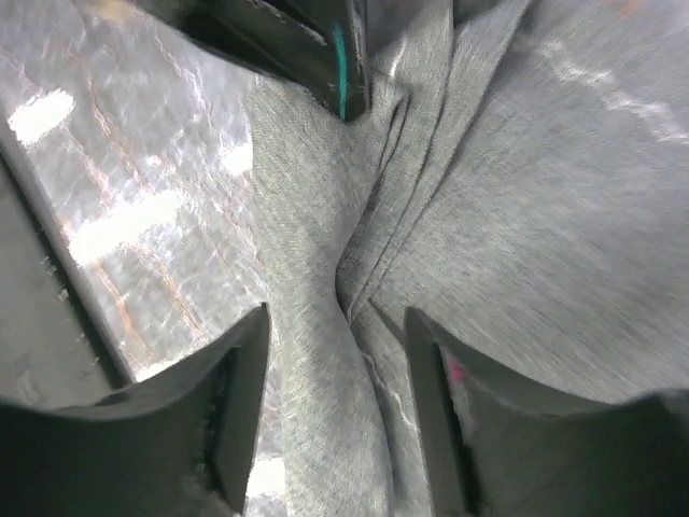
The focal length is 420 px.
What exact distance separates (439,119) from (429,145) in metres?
0.012

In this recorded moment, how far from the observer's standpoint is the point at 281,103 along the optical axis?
177 millimetres

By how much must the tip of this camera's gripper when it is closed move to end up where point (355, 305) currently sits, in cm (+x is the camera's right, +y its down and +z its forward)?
(0.9, 0.3, 6.6)

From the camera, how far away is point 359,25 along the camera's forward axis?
14.3 centimetres

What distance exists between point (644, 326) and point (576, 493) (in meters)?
0.164

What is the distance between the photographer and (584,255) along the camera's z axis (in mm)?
179

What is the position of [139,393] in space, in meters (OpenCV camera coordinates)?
(-0.038, 0.025, 0.077)

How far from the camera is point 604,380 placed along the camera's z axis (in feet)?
0.616

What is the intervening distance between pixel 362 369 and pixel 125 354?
0.537 feet

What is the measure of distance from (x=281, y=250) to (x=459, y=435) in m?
0.120

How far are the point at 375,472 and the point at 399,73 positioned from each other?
186mm

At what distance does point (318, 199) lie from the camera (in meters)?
0.178

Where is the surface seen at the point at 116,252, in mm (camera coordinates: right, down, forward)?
(-137, -4, 254)

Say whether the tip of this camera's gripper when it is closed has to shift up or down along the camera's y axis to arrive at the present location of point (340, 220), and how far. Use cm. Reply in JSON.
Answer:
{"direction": "up", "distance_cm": 3.8}

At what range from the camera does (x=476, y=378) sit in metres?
0.085

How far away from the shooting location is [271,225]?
0.188m

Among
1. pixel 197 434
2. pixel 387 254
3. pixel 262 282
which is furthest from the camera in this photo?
pixel 262 282

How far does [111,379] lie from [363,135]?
230 mm

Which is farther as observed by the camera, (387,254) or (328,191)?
(387,254)

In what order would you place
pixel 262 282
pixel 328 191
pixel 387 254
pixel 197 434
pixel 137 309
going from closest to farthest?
pixel 197 434, pixel 328 191, pixel 387 254, pixel 262 282, pixel 137 309

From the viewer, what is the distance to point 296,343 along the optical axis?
7.29 inches

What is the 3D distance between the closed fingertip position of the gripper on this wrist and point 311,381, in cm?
5.4

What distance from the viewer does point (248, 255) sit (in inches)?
8.95

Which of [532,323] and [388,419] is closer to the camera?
[532,323]

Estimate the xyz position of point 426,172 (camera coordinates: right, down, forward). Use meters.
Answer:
(0.038, -0.039, 0.191)

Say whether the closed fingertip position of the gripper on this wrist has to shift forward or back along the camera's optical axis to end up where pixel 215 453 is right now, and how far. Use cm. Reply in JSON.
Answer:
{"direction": "back", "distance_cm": 6.3}

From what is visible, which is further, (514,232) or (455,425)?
(514,232)
